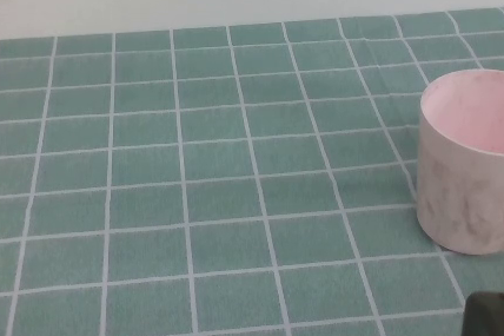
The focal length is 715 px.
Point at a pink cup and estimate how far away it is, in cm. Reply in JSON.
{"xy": [491, 160], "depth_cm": 36.9}
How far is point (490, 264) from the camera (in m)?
0.42
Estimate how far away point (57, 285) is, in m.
0.40
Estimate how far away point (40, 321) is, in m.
0.39
